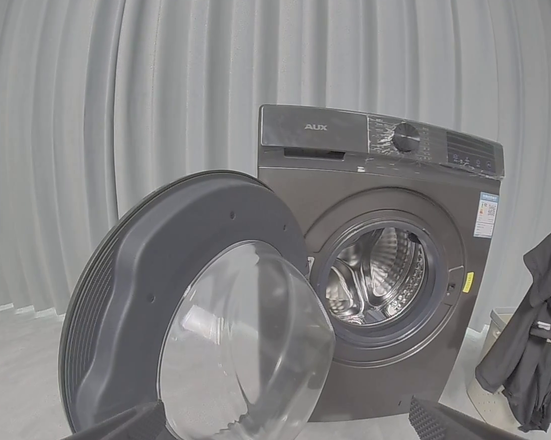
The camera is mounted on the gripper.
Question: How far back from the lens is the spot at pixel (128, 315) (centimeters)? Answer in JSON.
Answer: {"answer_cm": 18.4}

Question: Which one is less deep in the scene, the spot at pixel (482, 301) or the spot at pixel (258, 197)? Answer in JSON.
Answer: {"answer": "spot at pixel (258, 197)"}

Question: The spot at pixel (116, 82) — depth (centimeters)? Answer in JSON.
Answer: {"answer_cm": 95.5}

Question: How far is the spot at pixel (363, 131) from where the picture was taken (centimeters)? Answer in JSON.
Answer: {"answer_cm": 50.9}

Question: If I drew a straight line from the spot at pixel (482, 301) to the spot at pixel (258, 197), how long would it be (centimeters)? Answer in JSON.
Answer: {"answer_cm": 138.7}

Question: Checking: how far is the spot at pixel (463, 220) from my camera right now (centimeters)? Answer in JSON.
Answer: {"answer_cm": 54.0}

